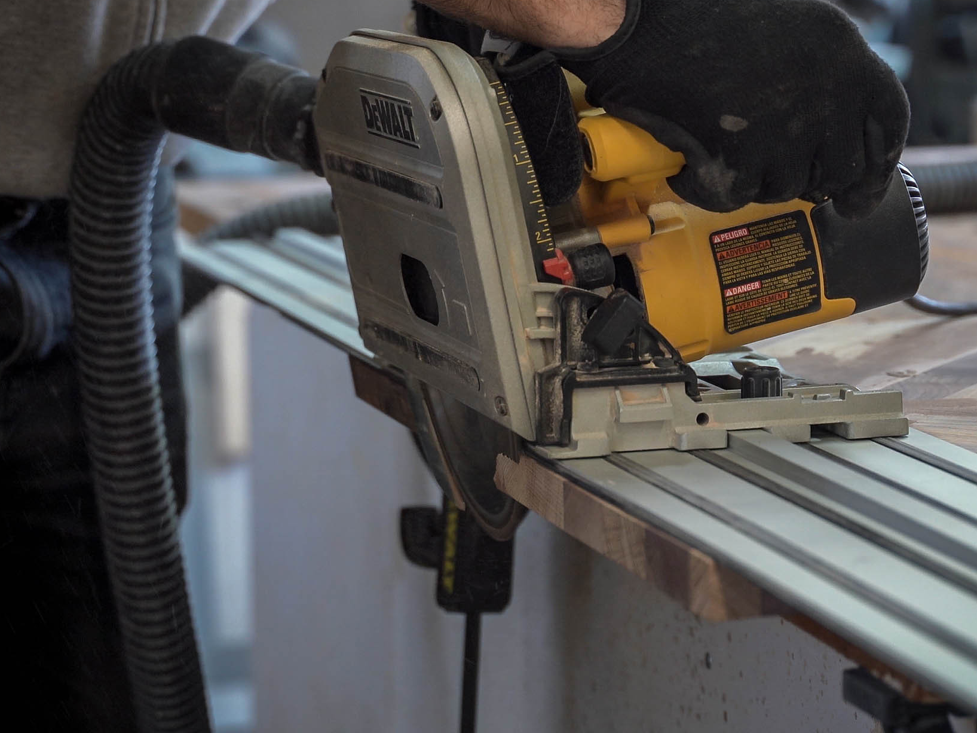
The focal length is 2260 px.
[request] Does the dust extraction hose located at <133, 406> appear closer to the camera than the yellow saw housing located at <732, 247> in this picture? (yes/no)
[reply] No
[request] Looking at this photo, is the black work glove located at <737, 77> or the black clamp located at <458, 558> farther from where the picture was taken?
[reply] The black clamp
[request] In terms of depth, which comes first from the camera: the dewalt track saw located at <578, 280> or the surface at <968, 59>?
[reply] The dewalt track saw located at <578, 280>
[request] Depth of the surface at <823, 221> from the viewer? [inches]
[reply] 40.8 inches
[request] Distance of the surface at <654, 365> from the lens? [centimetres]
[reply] 98.6 centimetres
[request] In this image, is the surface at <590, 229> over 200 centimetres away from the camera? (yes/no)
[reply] No
